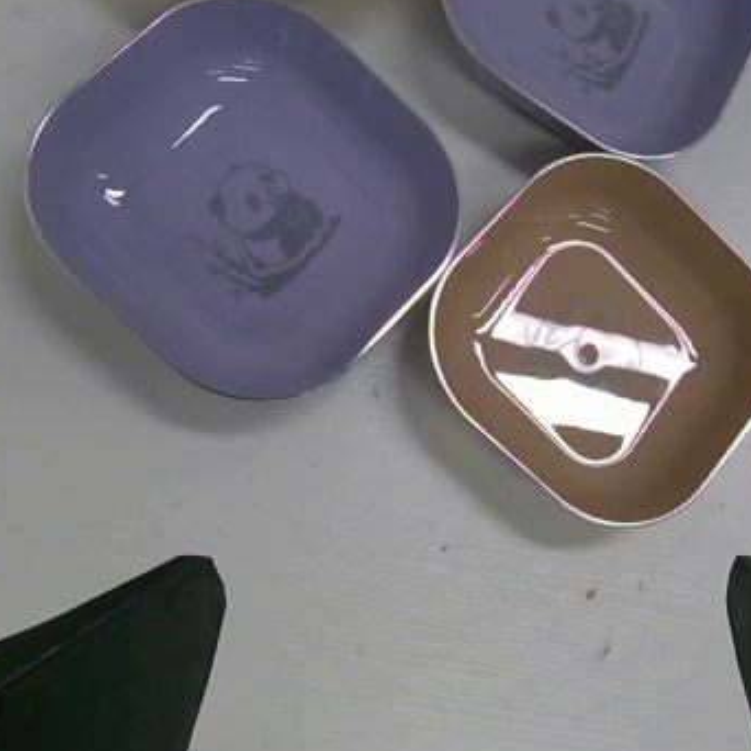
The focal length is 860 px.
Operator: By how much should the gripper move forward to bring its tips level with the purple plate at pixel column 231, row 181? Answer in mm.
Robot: 241 millimetres from the fingertips.
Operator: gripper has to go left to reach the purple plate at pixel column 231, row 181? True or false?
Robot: true
